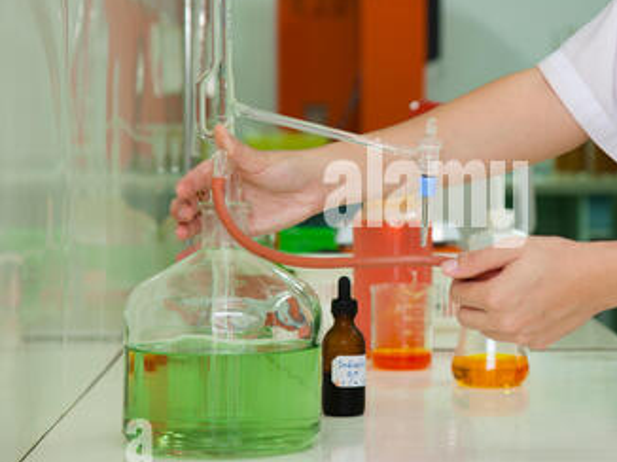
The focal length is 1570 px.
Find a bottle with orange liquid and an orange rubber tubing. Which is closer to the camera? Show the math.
Bottle with orange liquid: pixel (479, 347), depth ~ 146.9 cm
Orange rubber tubing: pixel (305, 258), depth ~ 114.6 cm
Comparison: 114.6 < 146.9
Closer to the camera: orange rubber tubing
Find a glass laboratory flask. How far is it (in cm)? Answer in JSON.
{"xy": [222, 355], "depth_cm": 116.0}
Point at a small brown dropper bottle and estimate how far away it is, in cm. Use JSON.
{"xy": [343, 358], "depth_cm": 131.4}
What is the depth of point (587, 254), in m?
1.190
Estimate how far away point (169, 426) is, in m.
1.167
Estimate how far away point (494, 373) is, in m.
1.448
